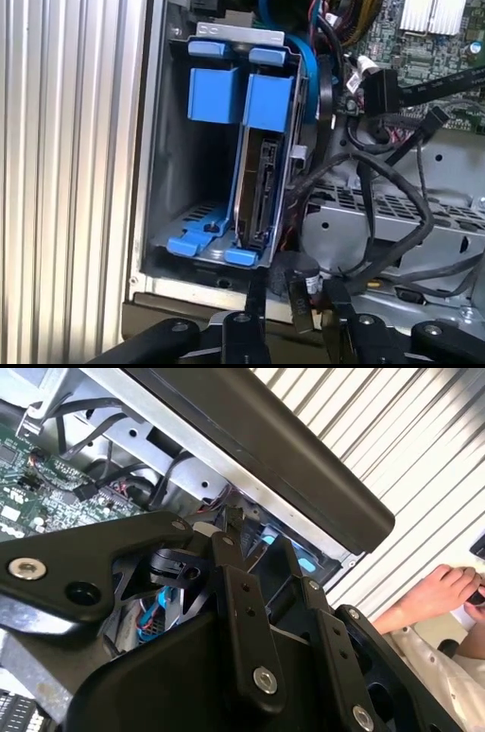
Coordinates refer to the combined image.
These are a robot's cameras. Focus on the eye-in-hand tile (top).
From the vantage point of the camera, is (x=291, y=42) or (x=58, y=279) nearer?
(x=291, y=42)

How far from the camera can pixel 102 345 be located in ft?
0.822

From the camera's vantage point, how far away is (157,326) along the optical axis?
10.6 centimetres

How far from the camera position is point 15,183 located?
40.9 centimetres

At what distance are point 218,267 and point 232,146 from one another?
0.167m

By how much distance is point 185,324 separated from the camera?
106mm

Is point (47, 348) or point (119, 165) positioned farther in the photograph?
point (47, 348)

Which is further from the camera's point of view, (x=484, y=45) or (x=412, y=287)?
(x=484, y=45)

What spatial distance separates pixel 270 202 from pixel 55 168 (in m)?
0.287

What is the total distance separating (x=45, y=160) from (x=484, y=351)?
1.344ft

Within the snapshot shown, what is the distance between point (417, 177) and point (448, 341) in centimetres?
23.8

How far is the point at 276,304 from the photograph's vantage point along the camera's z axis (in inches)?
7.39

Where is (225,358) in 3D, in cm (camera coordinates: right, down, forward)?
(-0.4, 4.2, 8.9)

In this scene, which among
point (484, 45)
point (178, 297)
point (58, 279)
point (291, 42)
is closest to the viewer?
point (178, 297)

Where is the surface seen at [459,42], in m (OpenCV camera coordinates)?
(0.168, -0.108, 0.278)

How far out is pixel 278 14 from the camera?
0.249m

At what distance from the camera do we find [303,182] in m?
0.235

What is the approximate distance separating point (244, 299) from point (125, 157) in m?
0.238

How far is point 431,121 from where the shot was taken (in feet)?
0.894

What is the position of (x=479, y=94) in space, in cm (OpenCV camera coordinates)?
(18.7, -6.9, 28.1)

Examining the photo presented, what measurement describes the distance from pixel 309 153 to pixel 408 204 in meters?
0.104

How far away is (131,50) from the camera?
0.360 metres

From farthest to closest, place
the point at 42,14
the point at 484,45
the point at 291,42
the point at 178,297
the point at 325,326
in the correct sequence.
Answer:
the point at 42,14, the point at 484,45, the point at 291,42, the point at 178,297, the point at 325,326
